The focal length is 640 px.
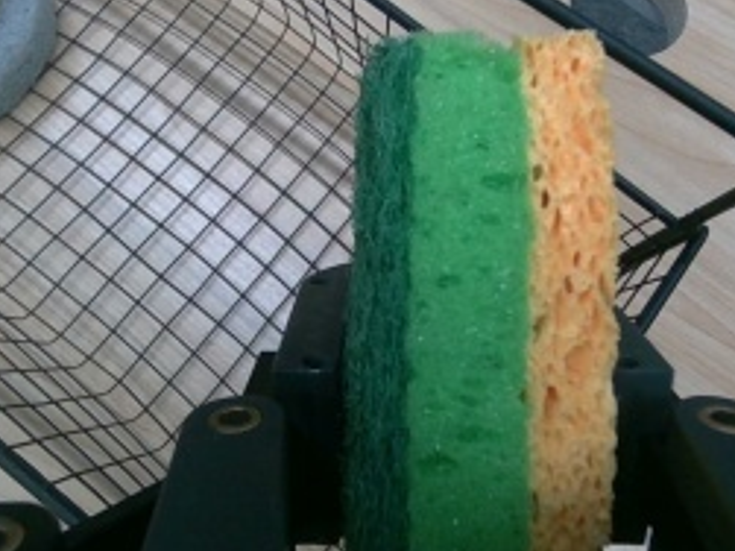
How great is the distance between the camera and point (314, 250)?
0.23m

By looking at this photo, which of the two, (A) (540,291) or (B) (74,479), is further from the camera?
(B) (74,479)

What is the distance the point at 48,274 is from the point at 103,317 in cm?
2.6

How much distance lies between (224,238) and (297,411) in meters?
0.16

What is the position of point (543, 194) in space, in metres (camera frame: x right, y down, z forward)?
(0.018, -0.008, 0.064)

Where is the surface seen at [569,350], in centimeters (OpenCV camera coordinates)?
(2.0, 0.7, 6.3)

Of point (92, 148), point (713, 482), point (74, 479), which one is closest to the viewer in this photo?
point (713, 482)

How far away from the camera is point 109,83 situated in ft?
0.81

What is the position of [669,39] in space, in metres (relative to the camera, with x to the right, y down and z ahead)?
(0.128, -0.100, 0.264)

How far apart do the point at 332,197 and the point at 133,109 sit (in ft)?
0.27

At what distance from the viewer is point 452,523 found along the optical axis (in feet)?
0.20

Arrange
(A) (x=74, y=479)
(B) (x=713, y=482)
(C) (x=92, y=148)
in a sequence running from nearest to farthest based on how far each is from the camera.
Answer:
(B) (x=713, y=482), (A) (x=74, y=479), (C) (x=92, y=148)

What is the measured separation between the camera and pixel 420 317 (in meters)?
0.06

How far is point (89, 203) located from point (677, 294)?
218mm

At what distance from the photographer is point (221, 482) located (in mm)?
62

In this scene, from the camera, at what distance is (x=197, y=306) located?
0.23 metres

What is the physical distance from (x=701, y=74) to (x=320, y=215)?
0.542ft

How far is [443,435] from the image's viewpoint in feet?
0.20

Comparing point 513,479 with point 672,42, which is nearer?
point 513,479

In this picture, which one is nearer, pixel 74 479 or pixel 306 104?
pixel 74 479

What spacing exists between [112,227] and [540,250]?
0.657 feet

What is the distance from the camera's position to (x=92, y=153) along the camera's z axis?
0.782 feet

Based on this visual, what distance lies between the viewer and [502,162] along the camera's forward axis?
0.211ft
